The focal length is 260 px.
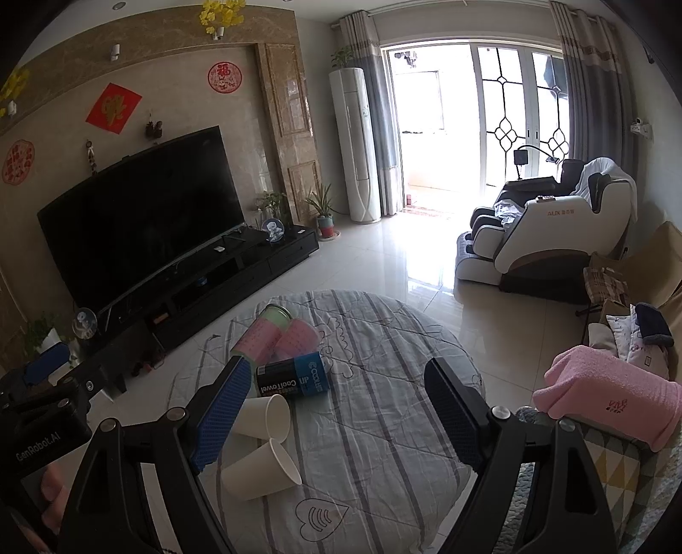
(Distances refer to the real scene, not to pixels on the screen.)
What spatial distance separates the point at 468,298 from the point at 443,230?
3.749ft

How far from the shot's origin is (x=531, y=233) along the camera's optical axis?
1.23 meters

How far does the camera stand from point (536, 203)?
1.12 metres

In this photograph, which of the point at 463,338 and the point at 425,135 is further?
the point at 425,135

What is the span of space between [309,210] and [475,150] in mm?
2079

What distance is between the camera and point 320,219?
2594 mm

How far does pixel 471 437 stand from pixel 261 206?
8.032 feet

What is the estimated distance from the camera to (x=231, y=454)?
0.33 meters

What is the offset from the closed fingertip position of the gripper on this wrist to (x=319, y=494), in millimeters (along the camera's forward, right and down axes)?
(142, -23, 230)

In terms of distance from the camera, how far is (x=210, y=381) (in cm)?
45.2

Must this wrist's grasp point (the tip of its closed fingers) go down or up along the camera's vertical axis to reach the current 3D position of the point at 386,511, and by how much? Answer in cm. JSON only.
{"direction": "down", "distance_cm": 23.8}

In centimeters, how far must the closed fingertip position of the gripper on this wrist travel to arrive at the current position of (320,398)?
31.0

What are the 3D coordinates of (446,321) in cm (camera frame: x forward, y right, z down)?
(149.3, 66.9, 17.5)

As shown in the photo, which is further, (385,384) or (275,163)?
(275,163)

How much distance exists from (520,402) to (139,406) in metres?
2.15

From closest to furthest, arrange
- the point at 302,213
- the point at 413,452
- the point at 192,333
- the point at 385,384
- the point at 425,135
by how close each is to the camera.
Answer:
the point at 413,452, the point at 385,384, the point at 192,333, the point at 302,213, the point at 425,135

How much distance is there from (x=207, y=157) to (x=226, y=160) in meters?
0.17

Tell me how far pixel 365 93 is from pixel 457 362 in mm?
2752

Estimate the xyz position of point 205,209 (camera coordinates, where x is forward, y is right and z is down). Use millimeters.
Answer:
(1703, -966, -611)

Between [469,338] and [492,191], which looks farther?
[492,191]

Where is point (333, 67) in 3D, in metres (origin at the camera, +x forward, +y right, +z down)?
(1.982, -0.023, -2.319)

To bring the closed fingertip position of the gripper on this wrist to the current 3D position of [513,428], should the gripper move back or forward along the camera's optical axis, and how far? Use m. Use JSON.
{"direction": "back", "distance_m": 0.068}

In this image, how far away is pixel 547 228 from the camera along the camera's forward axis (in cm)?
115.7

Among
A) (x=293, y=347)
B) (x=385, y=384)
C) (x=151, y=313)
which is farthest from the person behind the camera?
(x=151, y=313)

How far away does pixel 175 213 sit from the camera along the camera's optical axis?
1538 millimetres

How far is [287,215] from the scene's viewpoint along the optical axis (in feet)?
7.97

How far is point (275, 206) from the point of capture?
2290 mm
